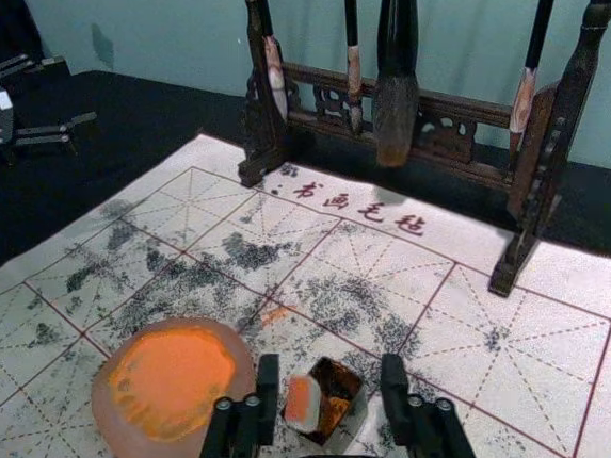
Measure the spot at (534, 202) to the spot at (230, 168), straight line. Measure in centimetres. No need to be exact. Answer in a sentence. From the spot at (534, 202) to the spot at (230, 168) it is 30 centimetres.
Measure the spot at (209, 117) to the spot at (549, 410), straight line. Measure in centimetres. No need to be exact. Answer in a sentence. From the spot at (209, 117) to the spot at (549, 410) it is 48 centimetres.
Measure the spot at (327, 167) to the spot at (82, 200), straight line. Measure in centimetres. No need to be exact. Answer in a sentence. From the spot at (327, 167) to the spot at (82, 200) it is 26 centimetres.
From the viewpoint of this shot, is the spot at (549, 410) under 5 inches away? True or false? false
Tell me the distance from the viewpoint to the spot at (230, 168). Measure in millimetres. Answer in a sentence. Seen from the camera, the spot at (230, 168) lies at a depth of 448 millimetres.
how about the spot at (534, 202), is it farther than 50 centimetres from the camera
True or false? false
